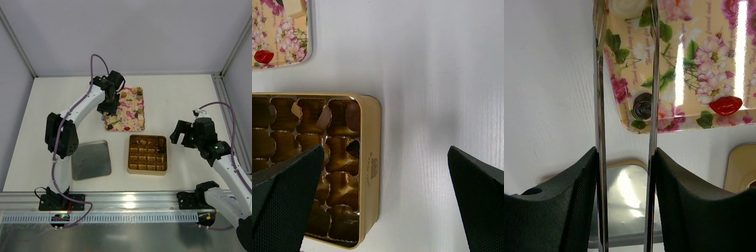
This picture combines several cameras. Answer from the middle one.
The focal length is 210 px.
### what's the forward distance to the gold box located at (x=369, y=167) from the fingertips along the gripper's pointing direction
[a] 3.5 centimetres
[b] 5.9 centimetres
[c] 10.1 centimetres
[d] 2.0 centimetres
[a] 3.5 centimetres

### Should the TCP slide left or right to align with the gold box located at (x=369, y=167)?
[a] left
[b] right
[a] left

